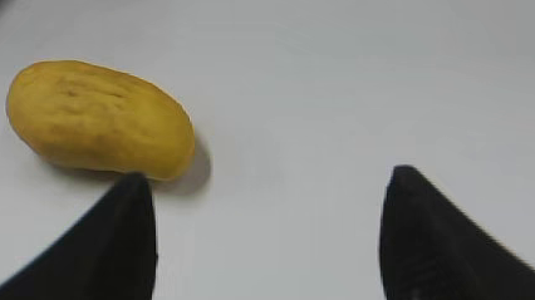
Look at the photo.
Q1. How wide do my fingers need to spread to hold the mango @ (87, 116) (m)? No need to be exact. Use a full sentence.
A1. The breadth of the mango @ (87, 116) is about 0.06 metres.

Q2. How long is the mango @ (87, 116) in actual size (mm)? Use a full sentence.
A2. At full length, the mango @ (87, 116) measures close to 105 millimetres.

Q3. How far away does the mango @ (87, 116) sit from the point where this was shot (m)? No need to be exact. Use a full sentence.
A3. Measured from the camera, the mango @ (87, 116) is 0.33 metres away.

